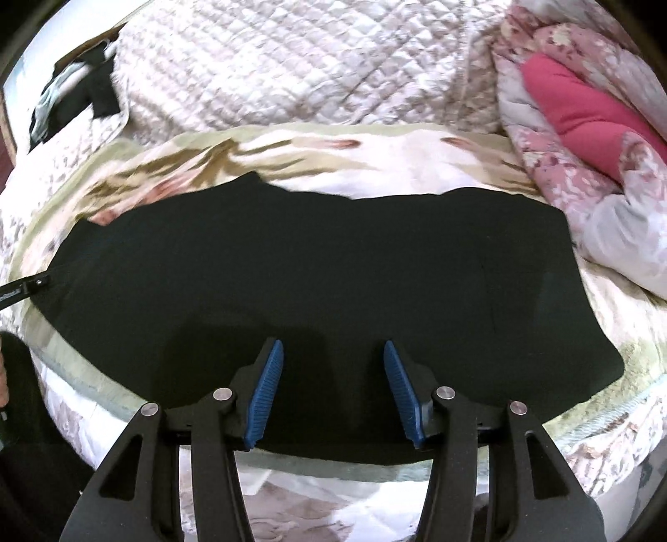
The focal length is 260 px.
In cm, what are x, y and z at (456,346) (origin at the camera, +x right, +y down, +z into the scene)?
(6.3, 3.4, 11.6)

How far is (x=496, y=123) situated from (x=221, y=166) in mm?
508

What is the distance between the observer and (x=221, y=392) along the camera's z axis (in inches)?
2.90

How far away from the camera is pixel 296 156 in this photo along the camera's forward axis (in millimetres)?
291

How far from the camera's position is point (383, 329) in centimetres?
13.1

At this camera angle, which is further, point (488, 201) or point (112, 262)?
point (112, 262)

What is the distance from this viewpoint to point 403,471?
0.11 meters

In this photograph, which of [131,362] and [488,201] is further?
[488,201]

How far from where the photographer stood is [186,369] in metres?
0.13

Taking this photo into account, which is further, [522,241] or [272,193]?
[272,193]

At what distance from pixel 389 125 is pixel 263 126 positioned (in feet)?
0.74

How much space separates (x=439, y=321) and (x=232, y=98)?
526 mm

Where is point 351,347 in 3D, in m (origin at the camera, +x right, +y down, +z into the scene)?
(0.010, 0.035, 0.129)

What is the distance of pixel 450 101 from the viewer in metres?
0.35

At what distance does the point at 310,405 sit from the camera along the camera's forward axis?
11.6cm

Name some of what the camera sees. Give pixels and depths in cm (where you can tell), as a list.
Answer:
- pink floral duvet [583,112]
- pants [333,258]: 16.2 cm

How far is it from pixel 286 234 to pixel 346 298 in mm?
72

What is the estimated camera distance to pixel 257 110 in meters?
0.40
